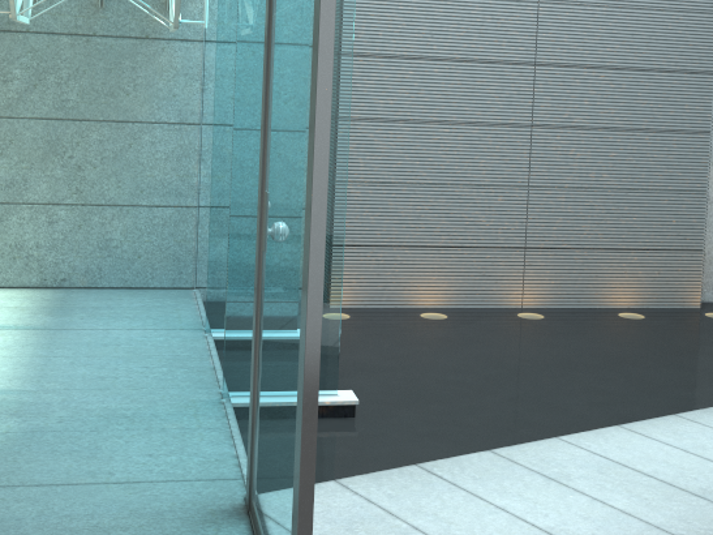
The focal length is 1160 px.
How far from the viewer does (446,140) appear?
569 centimetres

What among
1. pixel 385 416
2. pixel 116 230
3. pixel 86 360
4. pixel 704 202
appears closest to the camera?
pixel 385 416

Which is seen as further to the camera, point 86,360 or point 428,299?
point 428,299

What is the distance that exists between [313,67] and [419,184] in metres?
3.68

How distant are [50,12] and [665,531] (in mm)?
3787

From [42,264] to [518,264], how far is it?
233 centimetres

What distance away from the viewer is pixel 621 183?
19.3ft

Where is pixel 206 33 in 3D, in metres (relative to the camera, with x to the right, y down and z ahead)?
(-0.69, -1.08, 5.29)

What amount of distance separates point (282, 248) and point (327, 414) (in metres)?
1.58

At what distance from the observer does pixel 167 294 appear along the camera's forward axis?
18.4 ft

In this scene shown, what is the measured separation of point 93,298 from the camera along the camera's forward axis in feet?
17.8

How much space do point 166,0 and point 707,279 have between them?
127 inches

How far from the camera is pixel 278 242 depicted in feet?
8.29

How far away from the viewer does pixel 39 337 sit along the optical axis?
465 centimetres

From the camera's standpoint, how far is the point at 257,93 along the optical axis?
3054 mm

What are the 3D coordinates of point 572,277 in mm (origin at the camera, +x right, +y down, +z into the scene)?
(1111, 49, 5936)

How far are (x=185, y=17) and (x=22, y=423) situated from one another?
2.55m

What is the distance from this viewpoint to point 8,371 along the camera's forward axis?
4147mm

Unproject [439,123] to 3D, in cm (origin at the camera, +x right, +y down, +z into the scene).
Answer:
(41, -71, 566)

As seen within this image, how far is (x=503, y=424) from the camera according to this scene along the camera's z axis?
395cm

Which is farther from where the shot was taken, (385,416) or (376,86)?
(376,86)

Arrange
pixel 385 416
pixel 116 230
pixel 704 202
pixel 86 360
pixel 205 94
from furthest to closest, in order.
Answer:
pixel 704 202, pixel 116 230, pixel 205 94, pixel 86 360, pixel 385 416

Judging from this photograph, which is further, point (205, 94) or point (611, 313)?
point (611, 313)
